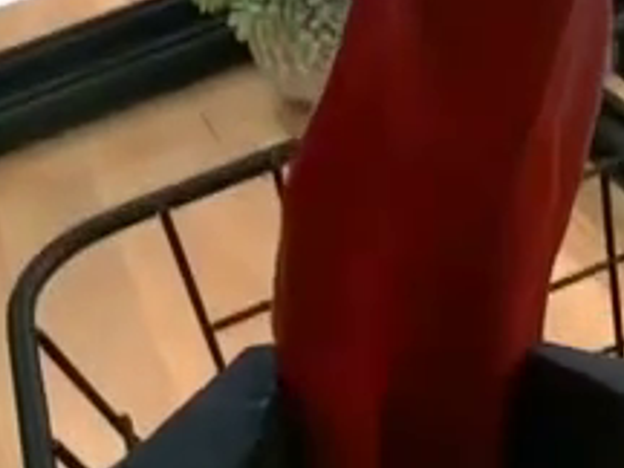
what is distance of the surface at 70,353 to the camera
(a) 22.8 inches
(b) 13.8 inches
b
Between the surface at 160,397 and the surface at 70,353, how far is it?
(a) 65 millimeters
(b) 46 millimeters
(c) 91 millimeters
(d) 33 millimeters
b
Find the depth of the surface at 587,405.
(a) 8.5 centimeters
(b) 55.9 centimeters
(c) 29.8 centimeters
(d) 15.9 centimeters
a
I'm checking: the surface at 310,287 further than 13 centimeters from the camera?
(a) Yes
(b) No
b
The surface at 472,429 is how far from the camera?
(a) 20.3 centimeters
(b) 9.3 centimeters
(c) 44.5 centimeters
b
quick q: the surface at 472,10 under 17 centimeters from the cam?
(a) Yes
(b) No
a
